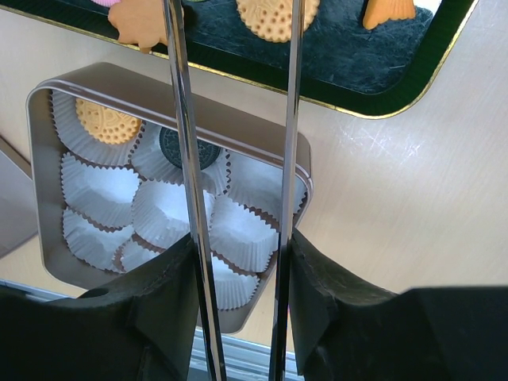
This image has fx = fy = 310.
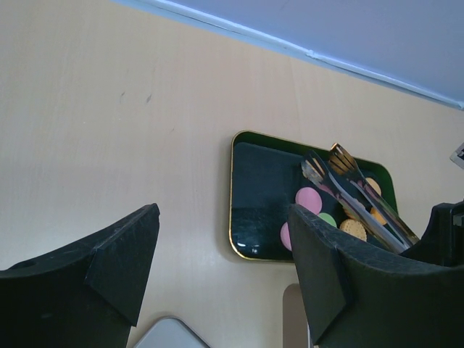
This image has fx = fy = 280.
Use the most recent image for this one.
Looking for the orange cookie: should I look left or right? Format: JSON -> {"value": "right"}
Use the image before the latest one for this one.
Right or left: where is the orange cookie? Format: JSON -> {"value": "left"}
